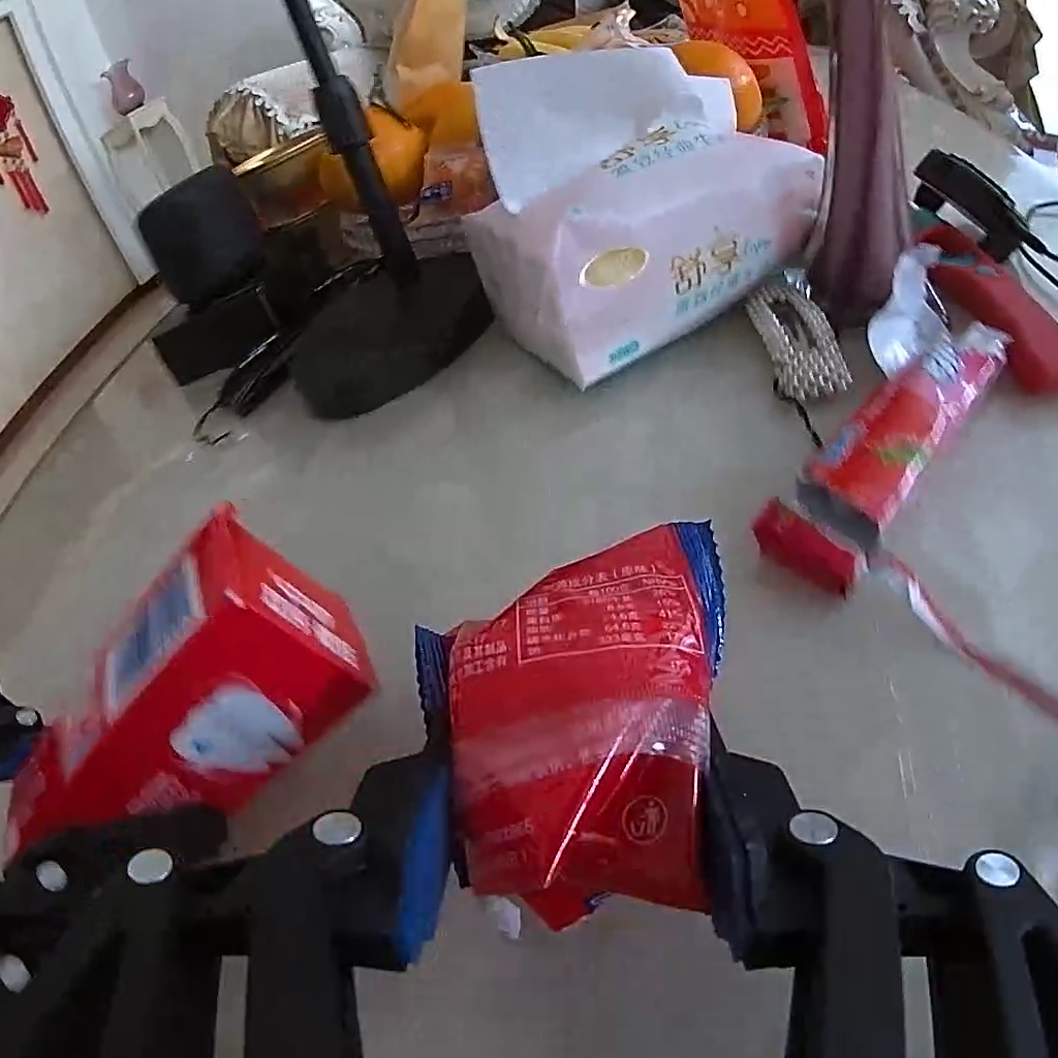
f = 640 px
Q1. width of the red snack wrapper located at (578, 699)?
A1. 4.1 centimeters

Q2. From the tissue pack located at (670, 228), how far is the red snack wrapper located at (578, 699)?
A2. 17.9 centimeters

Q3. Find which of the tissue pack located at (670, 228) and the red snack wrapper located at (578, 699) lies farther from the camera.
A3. The tissue pack

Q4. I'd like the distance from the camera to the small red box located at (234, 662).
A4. 10.7 centimeters

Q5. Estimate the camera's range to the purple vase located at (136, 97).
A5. 195.2 centimeters

